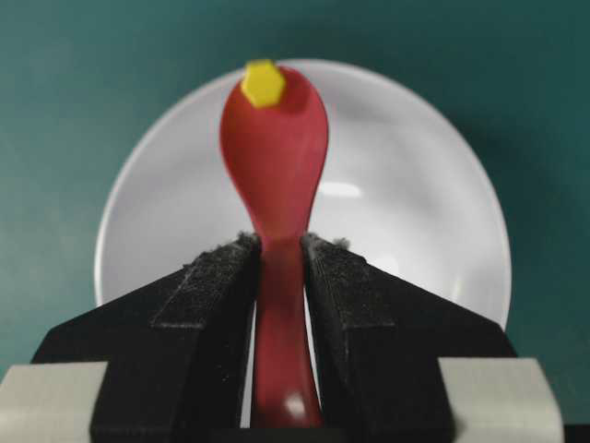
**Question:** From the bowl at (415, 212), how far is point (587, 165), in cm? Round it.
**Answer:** 8 centimeters

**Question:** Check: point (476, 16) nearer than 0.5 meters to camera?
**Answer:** Yes

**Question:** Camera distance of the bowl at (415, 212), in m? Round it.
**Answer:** 0.25 meters

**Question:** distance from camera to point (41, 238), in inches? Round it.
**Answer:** 12 inches

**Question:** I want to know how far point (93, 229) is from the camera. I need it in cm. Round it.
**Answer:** 31 centimeters

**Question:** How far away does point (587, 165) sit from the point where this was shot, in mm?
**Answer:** 264 millimeters

